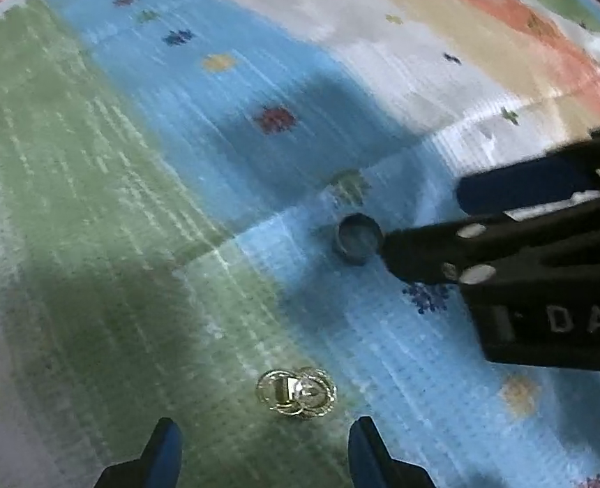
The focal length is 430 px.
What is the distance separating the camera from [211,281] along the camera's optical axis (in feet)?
0.551

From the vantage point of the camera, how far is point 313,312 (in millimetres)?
165

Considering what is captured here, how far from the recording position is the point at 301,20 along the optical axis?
0.935 feet

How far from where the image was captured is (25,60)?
263mm

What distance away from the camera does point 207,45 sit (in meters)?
0.262

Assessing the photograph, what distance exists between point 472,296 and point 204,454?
107 mm

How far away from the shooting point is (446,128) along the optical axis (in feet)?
0.752

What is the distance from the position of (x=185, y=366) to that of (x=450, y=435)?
4.04 inches

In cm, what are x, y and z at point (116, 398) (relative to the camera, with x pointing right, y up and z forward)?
(-6.7, -5.5, 13.9)

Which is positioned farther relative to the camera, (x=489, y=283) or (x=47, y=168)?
(x=47, y=168)

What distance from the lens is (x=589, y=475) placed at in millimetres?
130

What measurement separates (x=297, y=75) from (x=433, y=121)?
0.083 meters

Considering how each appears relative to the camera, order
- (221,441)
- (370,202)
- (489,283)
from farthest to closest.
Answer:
(370,202) → (221,441) → (489,283)

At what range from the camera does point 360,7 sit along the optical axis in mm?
303

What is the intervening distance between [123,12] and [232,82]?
0.156m

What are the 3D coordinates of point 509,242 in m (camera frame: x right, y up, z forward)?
(0.048, 0.002, 0.090)

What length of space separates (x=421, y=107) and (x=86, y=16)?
28.1cm

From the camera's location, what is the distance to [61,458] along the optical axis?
123mm

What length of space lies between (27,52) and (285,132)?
0.775ft

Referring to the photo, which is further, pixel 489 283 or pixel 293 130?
pixel 293 130

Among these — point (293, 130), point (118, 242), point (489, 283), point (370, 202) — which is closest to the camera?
point (489, 283)

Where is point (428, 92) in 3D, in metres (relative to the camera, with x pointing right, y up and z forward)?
(0.079, 0.095, 0.246)

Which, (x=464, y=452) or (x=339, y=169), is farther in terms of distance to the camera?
(x=339, y=169)
